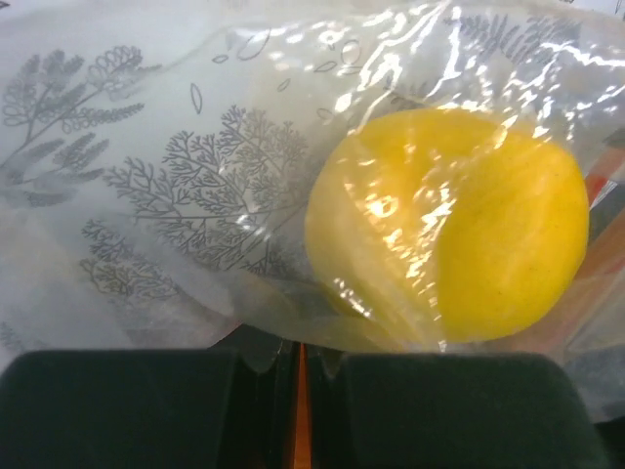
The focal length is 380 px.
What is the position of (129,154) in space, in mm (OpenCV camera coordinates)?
(-45, -21, 97)

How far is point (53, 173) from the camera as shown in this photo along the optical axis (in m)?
0.090

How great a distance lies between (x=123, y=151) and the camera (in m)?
0.096

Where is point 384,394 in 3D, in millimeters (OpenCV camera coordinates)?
(7, 13, 31)

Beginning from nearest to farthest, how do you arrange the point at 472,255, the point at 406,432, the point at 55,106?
the point at 406,432
the point at 55,106
the point at 472,255

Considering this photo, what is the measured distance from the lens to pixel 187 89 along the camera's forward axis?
0.096m

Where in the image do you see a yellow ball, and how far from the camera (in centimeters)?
[469, 234], 10.4 centimeters

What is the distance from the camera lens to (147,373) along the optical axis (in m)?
0.032

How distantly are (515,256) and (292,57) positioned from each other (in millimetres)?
82

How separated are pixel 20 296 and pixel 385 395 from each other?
108mm

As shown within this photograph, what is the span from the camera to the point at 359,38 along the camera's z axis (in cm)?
11.5

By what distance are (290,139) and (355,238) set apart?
0.038m

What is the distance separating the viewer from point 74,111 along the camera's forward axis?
86mm

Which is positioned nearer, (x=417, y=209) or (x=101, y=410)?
(x=101, y=410)

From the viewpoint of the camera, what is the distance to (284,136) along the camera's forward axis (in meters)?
0.119

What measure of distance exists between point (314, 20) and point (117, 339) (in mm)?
115

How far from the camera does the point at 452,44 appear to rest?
136 millimetres

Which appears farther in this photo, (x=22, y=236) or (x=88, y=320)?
(x=88, y=320)
